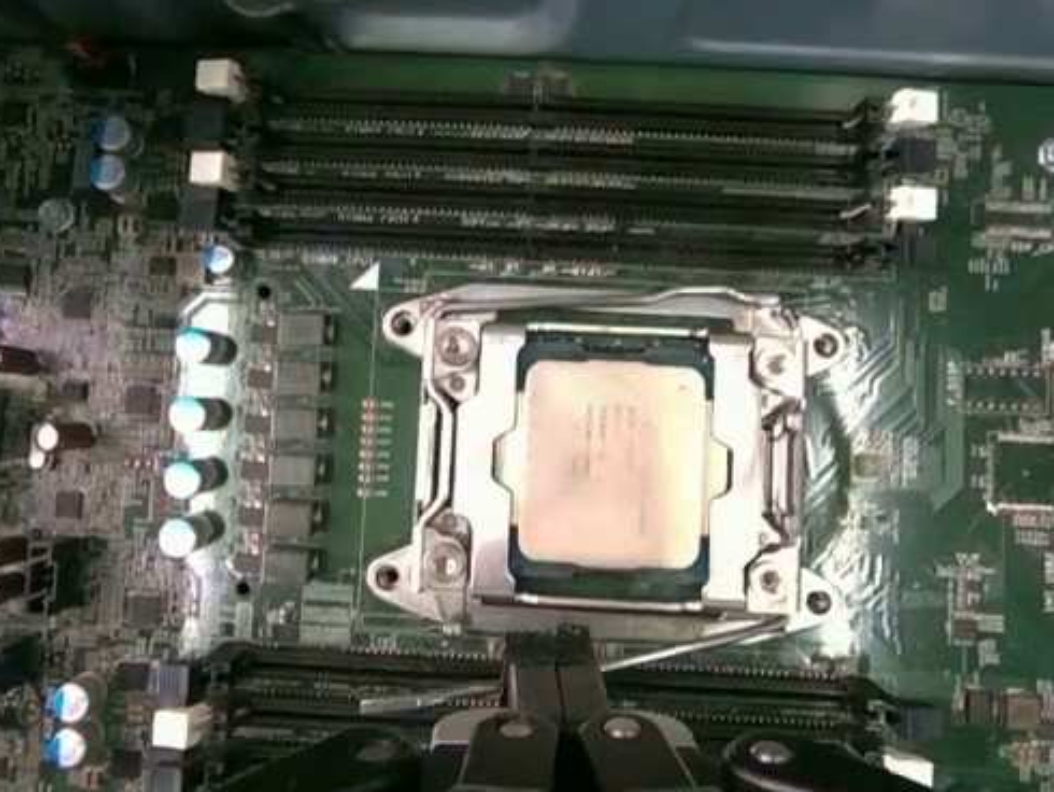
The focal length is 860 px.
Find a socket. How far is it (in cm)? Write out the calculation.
Position in the image: (442, 459)
Edge pixels: (418, 470), (803, 477)
Size in the image = sqrt((803 - 418)^2 + (477 - 470)^2) = 385 px
Actual size: about 8.3 cm
Distance = focal length * actual size / size in the image = 860 * 8.3 / 385 = 18.5 cm
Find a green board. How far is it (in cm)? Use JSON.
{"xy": [1020, 435], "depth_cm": 18.7}
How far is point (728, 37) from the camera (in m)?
0.185
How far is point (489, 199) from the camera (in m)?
0.190
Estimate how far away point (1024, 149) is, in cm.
19.3
